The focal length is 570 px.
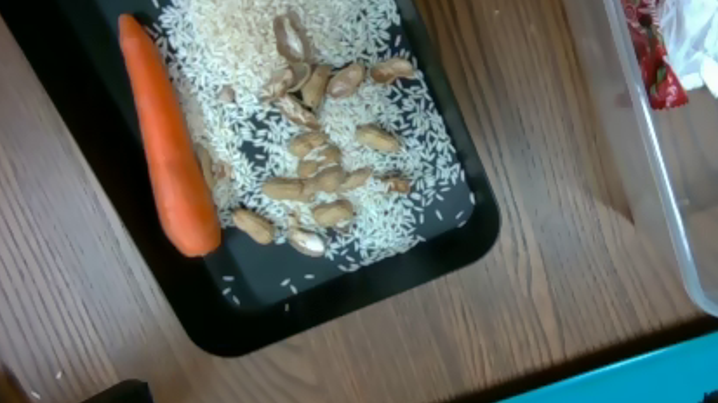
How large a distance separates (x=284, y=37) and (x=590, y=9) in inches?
6.45

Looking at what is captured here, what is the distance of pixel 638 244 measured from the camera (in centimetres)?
33.1

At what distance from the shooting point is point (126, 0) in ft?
1.052

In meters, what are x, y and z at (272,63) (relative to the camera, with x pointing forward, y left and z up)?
(0.319, 0.046, 0.076)

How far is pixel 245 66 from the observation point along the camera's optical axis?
321mm

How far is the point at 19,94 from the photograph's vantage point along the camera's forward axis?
344mm

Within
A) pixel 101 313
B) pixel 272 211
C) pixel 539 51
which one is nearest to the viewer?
pixel 539 51

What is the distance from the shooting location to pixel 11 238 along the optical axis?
1.199 ft

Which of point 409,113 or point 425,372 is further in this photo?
point 425,372

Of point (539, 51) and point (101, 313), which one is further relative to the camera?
point (101, 313)

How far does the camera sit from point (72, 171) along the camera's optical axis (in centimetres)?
35.2

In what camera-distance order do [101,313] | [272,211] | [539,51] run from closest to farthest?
[539,51], [272,211], [101,313]

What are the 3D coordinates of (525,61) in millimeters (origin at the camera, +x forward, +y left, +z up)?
(313, -95, 80)

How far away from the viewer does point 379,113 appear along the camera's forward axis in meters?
0.323

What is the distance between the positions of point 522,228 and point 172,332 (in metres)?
0.229

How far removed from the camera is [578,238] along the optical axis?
1.096ft

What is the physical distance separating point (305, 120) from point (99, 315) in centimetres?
18.2

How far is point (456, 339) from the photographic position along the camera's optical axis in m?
0.356

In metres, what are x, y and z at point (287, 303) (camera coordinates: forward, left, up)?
(0.358, 0.043, -0.063)

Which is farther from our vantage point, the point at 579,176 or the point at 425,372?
the point at 425,372

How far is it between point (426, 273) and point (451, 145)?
77 millimetres

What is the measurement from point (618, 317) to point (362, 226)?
0.174 meters

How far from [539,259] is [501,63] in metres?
0.121
